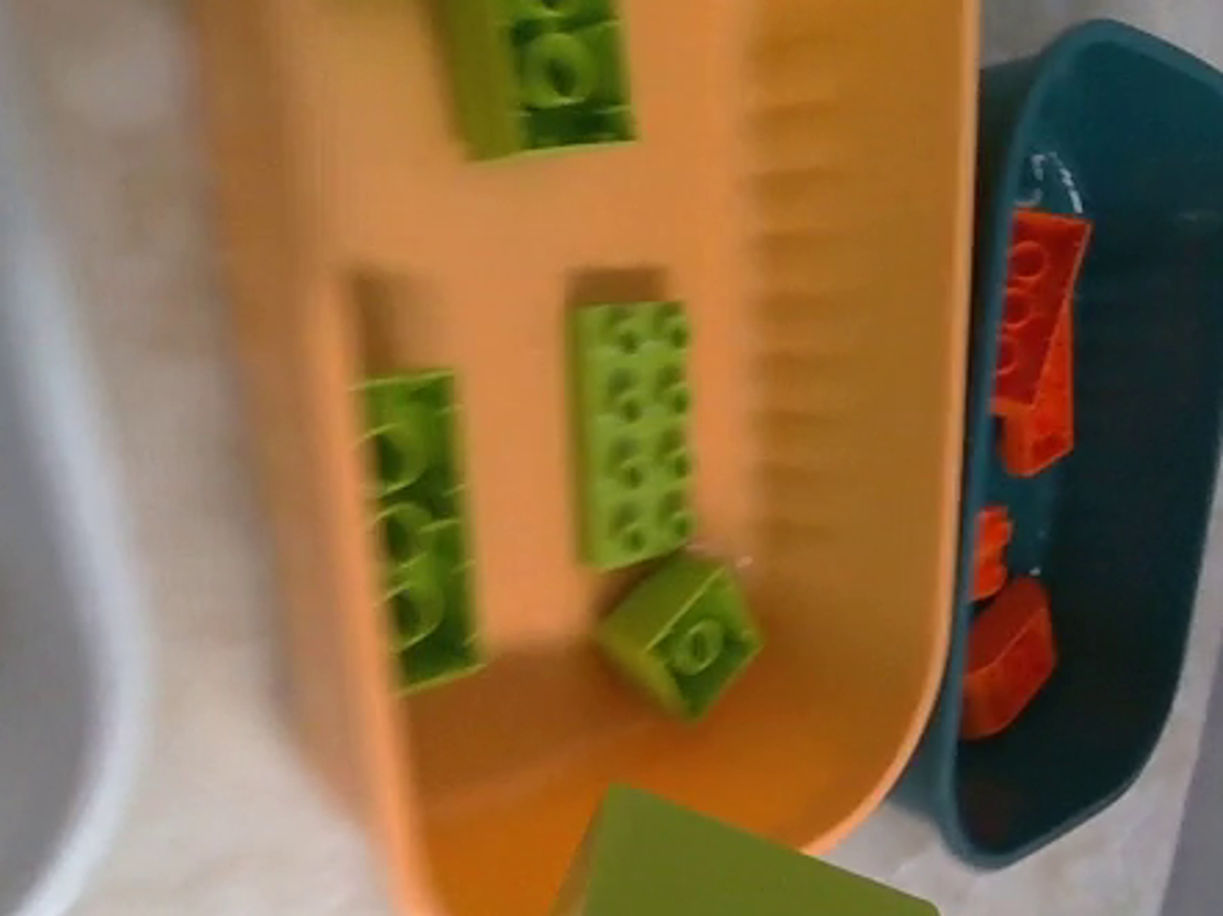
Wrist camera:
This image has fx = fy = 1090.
If you subtract the horizontal image position of the lime green lego near (416, 422) from that of the lime brick near (629, 347), measured from the left edge, is the result positive? Answer: yes
Compared with the right side of the image, does the left side show more or less of the orange lego near (1011, 651)? Answer: less
Moving straight from the camera at a steady speed, which of the lime brick near (629, 347) or the orange lego near (1011, 651) would be reached sooner? Answer: the lime brick
If this image were mirrored left-to-right, would the lime green lego near (416, 422) then be to the left or right of the lime brick near (629, 347)? Answer: right
Pulled directly away from the camera, would the orange lego near (1011, 651) lead the way ahead of the lime green lego near (416, 422)? Answer: yes
